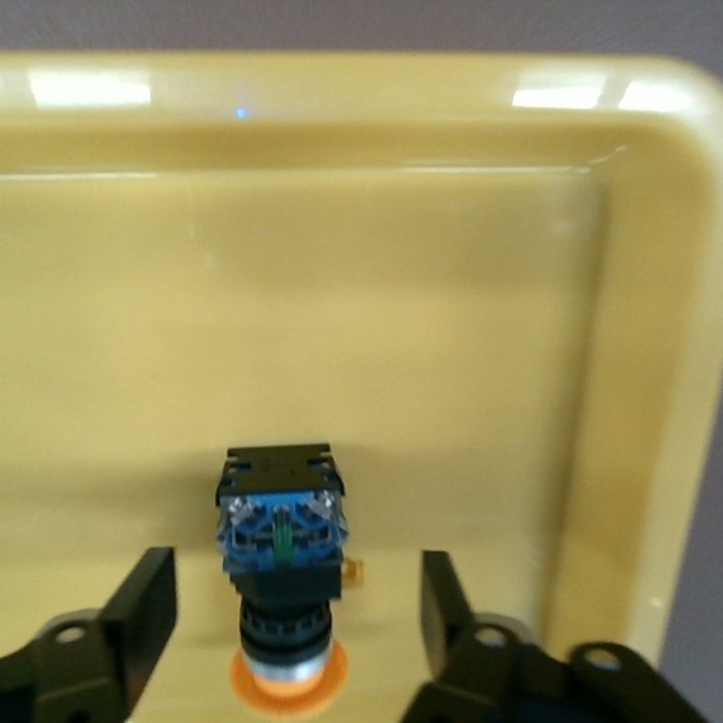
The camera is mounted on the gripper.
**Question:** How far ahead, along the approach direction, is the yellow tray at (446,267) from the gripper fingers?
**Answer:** 0.7 inches

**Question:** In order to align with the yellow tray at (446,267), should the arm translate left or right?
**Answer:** right

